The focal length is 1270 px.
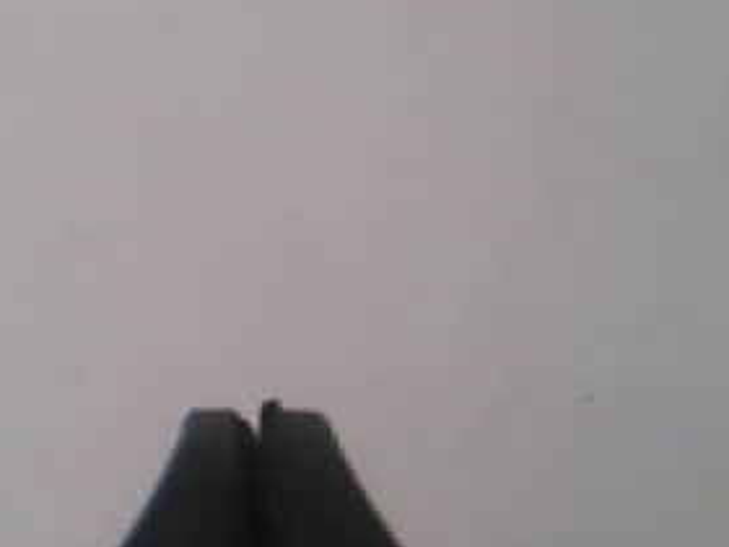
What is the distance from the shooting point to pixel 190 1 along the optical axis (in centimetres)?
31.6

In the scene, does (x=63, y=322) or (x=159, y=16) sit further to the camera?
(x=159, y=16)

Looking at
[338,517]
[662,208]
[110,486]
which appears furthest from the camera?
[662,208]

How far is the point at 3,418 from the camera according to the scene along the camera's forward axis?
9.65 inches

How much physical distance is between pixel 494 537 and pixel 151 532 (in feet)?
0.483

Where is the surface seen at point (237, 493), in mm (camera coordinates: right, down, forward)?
(-10, 17, 99)

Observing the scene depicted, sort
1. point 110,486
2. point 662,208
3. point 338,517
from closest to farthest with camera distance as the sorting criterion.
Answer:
1. point 338,517
2. point 110,486
3. point 662,208

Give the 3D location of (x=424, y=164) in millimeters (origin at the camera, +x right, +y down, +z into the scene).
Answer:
(13, -24, 283)

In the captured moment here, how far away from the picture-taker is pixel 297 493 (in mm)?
99

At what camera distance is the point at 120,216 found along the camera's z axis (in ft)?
0.899

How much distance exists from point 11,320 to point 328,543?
180 mm

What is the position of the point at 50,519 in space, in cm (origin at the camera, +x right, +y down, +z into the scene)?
(-5.7, 4.5, 23.3)

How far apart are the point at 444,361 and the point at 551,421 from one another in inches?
0.89

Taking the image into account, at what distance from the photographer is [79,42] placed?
1.007 ft

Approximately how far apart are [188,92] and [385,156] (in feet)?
0.166

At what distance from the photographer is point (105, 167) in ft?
0.928

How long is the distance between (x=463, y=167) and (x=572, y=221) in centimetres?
2.6

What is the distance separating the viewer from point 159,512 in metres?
0.096

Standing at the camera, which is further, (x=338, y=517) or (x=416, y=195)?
(x=416, y=195)

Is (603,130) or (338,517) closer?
(338,517)

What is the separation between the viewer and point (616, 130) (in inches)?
11.38

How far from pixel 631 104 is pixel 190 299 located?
110 mm

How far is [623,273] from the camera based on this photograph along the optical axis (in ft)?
0.873
